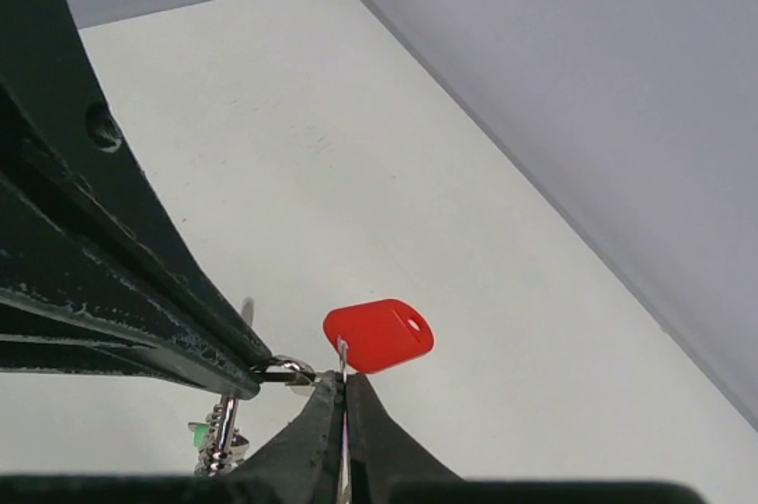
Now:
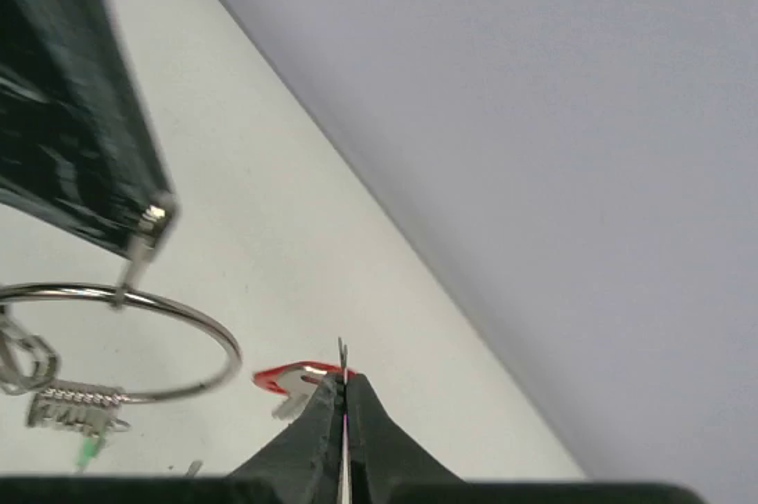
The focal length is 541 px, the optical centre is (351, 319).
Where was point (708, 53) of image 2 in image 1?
out of view
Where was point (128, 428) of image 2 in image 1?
hidden
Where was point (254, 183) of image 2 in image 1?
[400, 191]
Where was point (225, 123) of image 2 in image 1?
[369, 132]
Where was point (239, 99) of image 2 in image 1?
[382, 101]
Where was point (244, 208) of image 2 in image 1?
[391, 219]
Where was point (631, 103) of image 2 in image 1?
out of view
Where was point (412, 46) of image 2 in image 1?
[567, 10]
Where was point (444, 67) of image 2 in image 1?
[607, 28]
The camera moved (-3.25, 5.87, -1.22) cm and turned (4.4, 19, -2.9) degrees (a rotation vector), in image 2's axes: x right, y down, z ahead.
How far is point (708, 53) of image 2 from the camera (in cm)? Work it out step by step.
Same point in image 1: out of view, so can't triangulate
Depth ≈ 53.1 cm
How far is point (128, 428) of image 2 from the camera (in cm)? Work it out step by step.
Same point in image 1: hidden, so can't triangulate
Depth ≈ 43.3 cm
